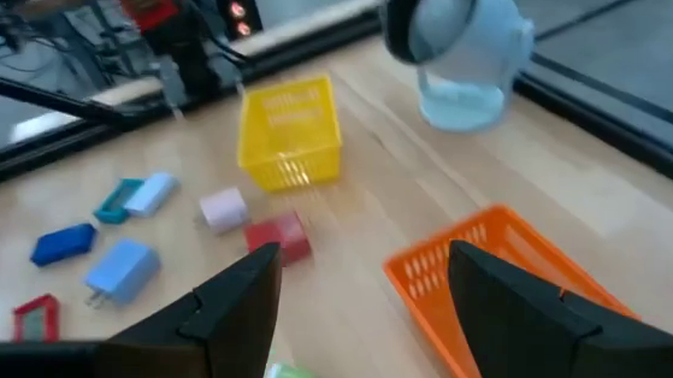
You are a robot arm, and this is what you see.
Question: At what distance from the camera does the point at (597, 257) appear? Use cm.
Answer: 32.5cm or so.

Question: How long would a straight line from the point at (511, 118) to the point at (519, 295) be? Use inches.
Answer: I'd say 17.5in.

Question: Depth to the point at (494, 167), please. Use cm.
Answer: 41.7cm from the camera.

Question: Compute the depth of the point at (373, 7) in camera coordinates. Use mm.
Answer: 743mm, roughly.

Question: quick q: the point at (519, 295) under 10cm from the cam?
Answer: Yes.

